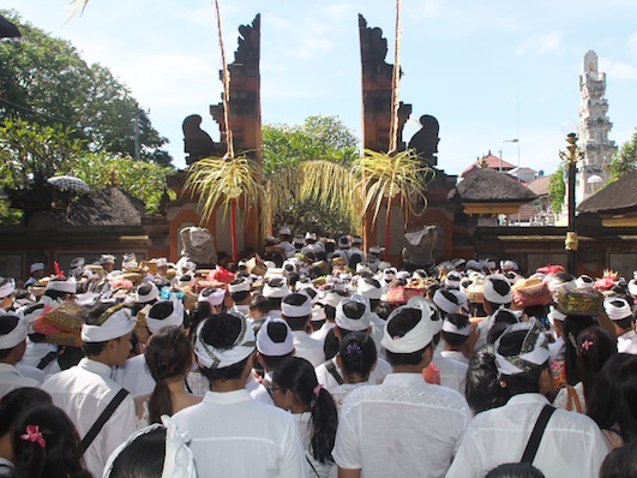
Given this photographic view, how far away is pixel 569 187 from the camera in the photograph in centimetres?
1328

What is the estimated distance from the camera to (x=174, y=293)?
27.0 ft

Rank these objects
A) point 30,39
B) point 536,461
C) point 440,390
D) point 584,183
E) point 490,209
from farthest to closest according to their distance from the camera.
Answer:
point 584,183, point 30,39, point 490,209, point 440,390, point 536,461

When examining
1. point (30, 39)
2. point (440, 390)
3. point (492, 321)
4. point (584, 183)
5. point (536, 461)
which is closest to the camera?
point (536, 461)

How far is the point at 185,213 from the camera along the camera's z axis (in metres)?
15.6

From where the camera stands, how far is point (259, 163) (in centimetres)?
1569

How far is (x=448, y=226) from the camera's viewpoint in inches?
614

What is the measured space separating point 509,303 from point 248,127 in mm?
10027

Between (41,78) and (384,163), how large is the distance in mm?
36031

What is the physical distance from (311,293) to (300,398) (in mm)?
3636

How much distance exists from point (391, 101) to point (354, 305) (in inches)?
434

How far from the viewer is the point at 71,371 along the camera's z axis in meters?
4.16

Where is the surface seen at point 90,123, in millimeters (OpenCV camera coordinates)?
(-16163, -8210, 48883)

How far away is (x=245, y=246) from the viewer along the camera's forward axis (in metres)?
15.4

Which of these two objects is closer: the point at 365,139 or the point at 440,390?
the point at 440,390

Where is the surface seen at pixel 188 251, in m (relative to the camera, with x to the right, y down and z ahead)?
(-2.68, 0.26, 14.26)

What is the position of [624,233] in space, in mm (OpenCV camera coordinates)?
(7329, -130, 16662)

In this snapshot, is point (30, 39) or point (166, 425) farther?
point (30, 39)

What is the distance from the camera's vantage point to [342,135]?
150 ft

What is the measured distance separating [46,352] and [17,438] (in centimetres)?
290

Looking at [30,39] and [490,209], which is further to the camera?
[30,39]

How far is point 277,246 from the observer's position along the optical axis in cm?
1474

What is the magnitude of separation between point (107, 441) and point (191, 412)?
34.0 inches
